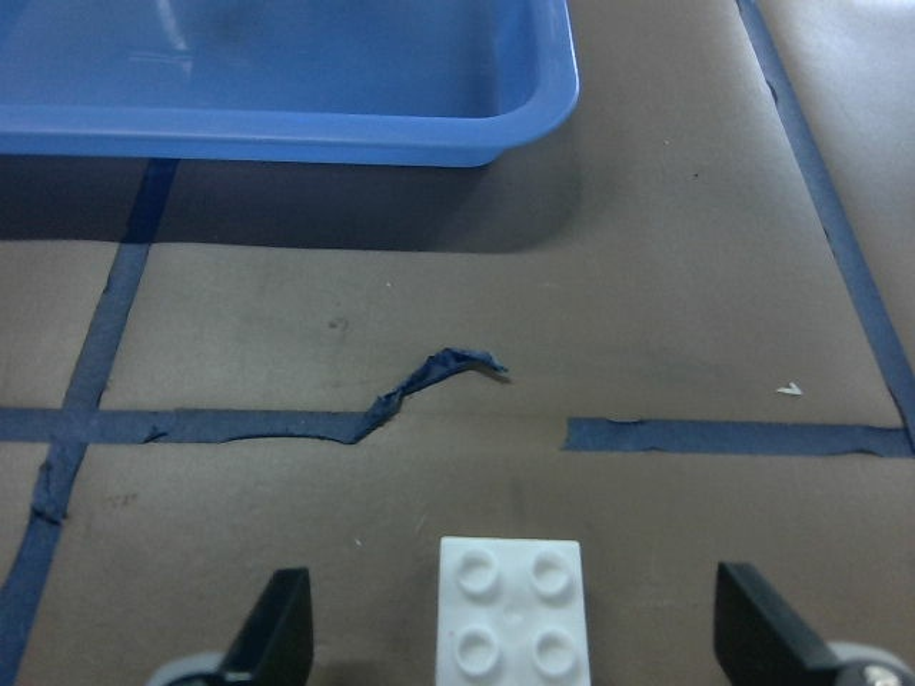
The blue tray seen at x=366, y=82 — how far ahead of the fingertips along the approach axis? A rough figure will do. I'd say 0.12 m.
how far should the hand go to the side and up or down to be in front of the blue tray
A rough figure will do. Go 0.05 m to the left and 0.15 m up.
